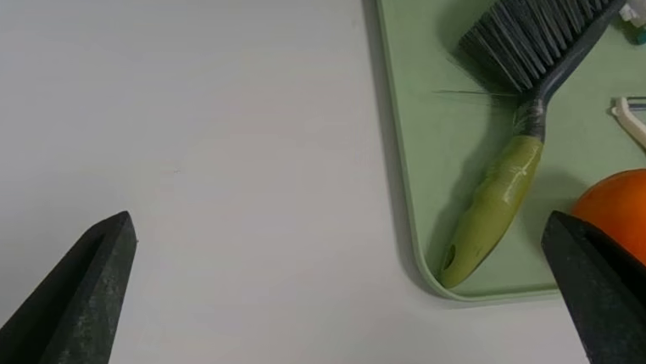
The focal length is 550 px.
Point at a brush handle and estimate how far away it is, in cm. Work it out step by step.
Position in the image: (486, 220)
Endpoints: (472, 201), (510, 222)
Size in pixels = sqrt((510 - 472)^2 + (222 - 201)^2) = 43 px
Actual size: about 2.7 cm
Depth = focal length * actual size / size in pixels = 550 * 2.7 / 43 = 34.5 cm
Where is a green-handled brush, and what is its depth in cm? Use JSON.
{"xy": [531, 37], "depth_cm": 37.0}
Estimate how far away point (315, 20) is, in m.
0.38
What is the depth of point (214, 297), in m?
0.32
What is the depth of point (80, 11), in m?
0.34
